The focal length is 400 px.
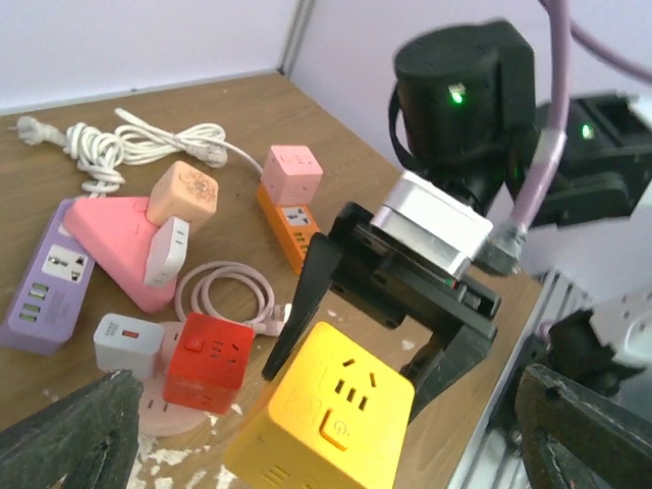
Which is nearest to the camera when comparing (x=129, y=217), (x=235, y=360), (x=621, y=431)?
(x=621, y=431)

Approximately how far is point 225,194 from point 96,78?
0.925ft

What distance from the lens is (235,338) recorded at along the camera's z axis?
0.343 meters

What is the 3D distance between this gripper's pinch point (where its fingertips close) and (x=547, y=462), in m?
0.048

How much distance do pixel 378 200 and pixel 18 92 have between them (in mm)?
554

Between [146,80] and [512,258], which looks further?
[146,80]

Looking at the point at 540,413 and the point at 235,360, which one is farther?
the point at 235,360

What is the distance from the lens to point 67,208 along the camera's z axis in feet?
1.351

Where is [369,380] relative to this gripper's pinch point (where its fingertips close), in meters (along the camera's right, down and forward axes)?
(0.020, 0.027, 0.091)

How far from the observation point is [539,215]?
0.236 m

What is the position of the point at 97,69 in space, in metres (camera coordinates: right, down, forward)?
(-0.347, -0.273, 0.603)

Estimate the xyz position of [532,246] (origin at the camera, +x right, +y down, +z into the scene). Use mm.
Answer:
(400, -6, 766)

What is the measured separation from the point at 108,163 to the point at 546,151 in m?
0.480

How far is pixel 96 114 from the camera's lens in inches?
22.87

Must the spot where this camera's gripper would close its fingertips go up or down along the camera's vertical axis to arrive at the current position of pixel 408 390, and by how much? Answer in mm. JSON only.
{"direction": "down", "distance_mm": 34}

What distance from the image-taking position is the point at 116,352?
315 millimetres

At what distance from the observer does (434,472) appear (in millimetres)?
425

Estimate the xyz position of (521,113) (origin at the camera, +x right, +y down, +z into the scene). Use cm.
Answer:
(11.0, -7.5, 22.1)

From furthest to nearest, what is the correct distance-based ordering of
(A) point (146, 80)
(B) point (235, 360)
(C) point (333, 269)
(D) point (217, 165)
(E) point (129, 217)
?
(A) point (146, 80), (D) point (217, 165), (E) point (129, 217), (B) point (235, 360), (C) point (333, 269)

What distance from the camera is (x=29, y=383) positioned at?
1.116 ft

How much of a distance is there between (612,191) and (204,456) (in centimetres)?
37.3

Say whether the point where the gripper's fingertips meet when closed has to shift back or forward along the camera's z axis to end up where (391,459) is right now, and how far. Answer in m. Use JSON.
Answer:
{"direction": "forward", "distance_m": 0.069}

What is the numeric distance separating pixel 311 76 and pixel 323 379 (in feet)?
2.837

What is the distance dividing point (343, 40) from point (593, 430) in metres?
0.889

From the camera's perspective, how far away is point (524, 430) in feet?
0.298

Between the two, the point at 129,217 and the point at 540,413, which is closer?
the point at 540,413

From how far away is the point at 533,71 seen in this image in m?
0.208
